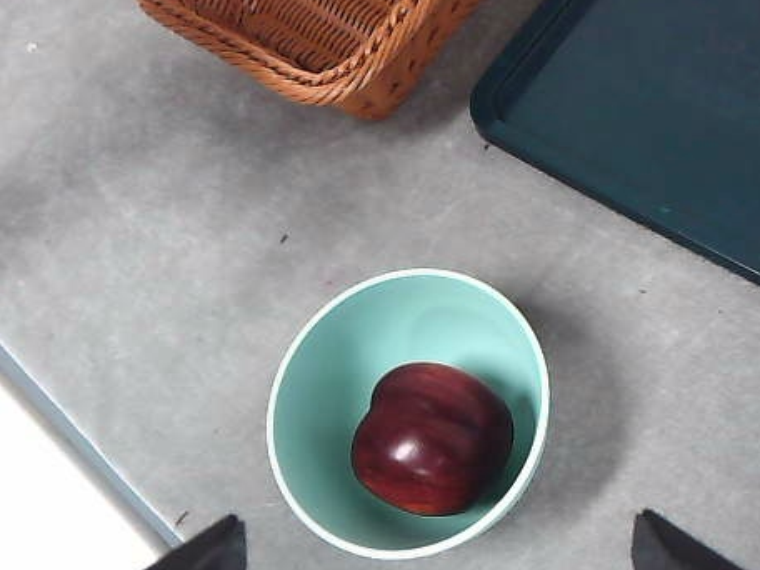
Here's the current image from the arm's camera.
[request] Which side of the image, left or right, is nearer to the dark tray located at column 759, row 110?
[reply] right
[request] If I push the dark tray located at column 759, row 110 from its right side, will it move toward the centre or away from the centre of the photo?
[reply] toward the centre
